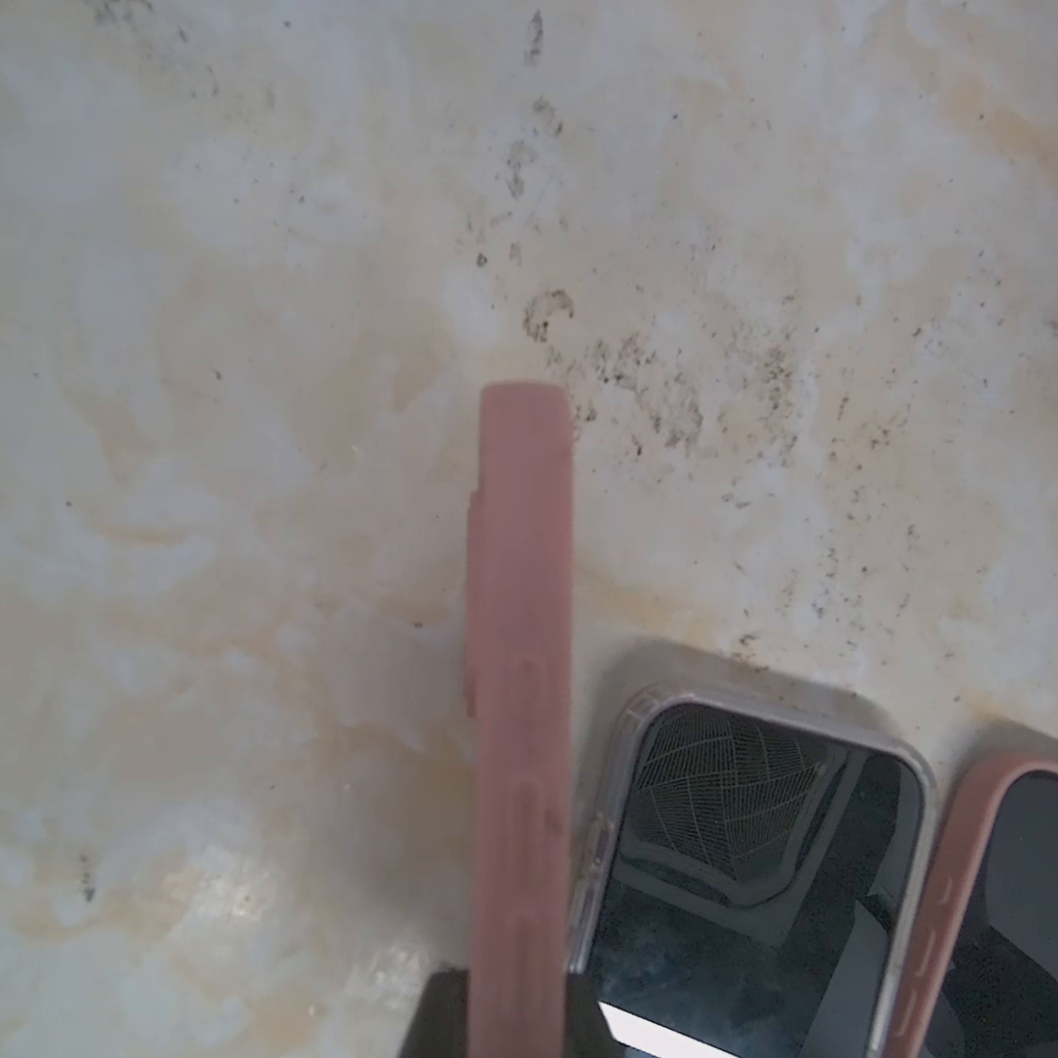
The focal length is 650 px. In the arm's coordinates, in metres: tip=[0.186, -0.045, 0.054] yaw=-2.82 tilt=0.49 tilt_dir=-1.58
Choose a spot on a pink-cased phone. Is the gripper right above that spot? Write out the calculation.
Pink-cased phone: pixel (982, 789)
Where the gripper would land: (484, 981)
Gap right in the picture ≈ 0.123 m
Gap up in the picture ≈ 0.012 m
Picture right, in the arm's axes = (cos(yaw), sin(yaw)) = (cos(-2.82), sin(-2.82)) = (-0.949, -0.316)
Picture up, in the arm's axes = (-sin(yaw), cos(yaw)) = (0.316, -0.949)
Move = gap right * picture right + gap up * picture up = 0.123 * (-0.949, -0.316) + 0.012 * (0.316, -0.949) = (-0.113, -0.050) m
Target = tip + move = (0.186, -0.045) + (-0.113, -0.050) = (0.073, -0.095) m
Length of the move = sqrt((-0.113)^2 + (-0.050)^2) = 0.124 m
Lined up (within 0.02 m)? 0.124 >= 0.02, so no
